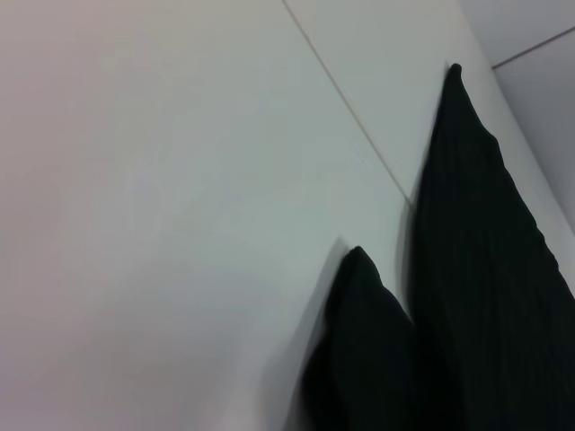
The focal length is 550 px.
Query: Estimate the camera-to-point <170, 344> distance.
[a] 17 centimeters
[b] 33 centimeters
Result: [a] 17 centimeters
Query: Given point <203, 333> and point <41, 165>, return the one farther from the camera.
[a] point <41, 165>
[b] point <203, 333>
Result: [b] point <203, 333>
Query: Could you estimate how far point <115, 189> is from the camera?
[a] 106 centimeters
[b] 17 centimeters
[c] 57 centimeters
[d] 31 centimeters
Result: [b] 17 centimeters
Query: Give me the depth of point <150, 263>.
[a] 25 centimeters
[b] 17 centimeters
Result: [b] 17 centimeters
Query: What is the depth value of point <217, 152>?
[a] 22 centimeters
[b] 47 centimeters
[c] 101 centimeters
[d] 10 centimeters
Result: [a] 22 centimeters
